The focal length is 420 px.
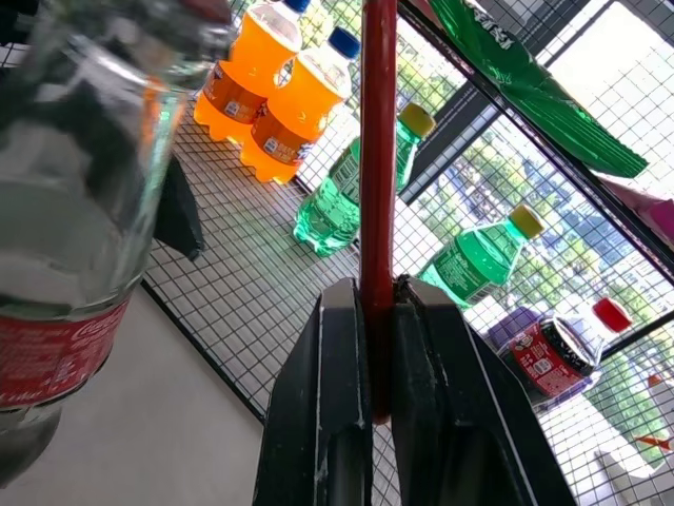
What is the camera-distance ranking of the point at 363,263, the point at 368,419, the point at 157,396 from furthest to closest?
1. the point at 157,396
2. the point at 363,263
3. the point at 368,419

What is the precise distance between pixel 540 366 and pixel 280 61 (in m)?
0.364

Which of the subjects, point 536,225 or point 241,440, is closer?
point 241,440

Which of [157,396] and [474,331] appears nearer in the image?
[474,331]

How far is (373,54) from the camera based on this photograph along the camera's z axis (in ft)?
0.257

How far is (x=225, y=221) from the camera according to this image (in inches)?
13.70

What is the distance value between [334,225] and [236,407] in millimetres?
200

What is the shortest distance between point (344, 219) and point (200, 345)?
0.615ft

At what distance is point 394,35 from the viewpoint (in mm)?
78

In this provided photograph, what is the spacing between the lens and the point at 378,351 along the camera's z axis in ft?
0.266

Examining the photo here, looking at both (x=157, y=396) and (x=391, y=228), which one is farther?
(x=157, y=396)

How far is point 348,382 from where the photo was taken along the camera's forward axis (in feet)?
0.205

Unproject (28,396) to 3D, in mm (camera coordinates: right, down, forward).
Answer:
(-88, 42, 119)

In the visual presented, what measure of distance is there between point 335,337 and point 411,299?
0.021 meters

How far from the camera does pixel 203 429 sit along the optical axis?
212 mm

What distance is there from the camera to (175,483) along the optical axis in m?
0.185

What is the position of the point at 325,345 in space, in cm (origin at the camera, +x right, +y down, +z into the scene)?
(-0.1, 1.5, 6.9)

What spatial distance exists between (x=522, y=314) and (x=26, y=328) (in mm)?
491

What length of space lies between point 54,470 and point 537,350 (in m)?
0.356

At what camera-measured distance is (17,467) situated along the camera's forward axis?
5.77 inches

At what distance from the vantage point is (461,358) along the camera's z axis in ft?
0.215

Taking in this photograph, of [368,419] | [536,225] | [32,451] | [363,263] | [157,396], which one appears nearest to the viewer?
[368,419]

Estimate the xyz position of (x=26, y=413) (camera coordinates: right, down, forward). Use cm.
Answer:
(-9.3, 4.9, 12.5)
